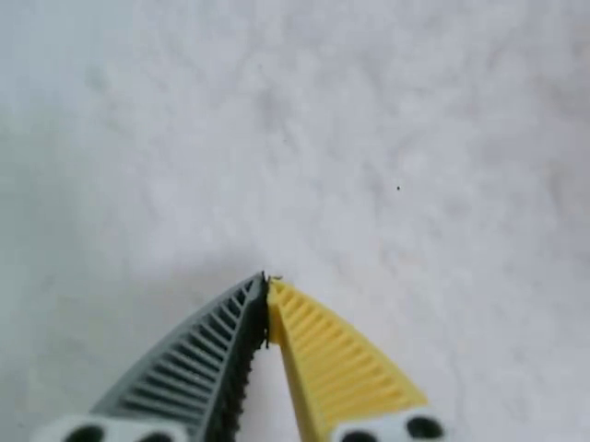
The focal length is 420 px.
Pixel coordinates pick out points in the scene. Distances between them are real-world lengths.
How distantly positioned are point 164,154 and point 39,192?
0.046 metres

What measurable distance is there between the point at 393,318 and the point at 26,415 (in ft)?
0.409

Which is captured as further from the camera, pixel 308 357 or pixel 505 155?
pixel 505 155

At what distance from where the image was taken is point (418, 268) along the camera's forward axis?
0.135m

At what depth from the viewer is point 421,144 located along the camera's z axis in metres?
0.139

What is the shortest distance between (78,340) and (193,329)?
2.39 inches

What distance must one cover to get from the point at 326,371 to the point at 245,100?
3.70 inches

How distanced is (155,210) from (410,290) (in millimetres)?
89

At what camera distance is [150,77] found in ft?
0.485

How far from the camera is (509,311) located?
132 mm

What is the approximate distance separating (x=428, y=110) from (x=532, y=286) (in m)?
0.066

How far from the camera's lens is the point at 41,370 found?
0.139m

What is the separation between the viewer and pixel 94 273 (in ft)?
0.464

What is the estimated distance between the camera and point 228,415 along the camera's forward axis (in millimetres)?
85

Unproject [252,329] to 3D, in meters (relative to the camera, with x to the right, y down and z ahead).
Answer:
(-0.009, 0.030, 0.111)

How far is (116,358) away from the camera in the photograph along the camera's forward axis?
13.8cm

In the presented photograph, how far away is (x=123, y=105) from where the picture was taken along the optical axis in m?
0.147

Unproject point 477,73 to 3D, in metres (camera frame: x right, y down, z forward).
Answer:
(0.064, -0.048, 0.141)

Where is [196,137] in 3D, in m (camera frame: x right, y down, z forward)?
(-0.031, -0.027, 0.145)

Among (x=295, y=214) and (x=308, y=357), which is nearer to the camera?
(x=308, y=357)
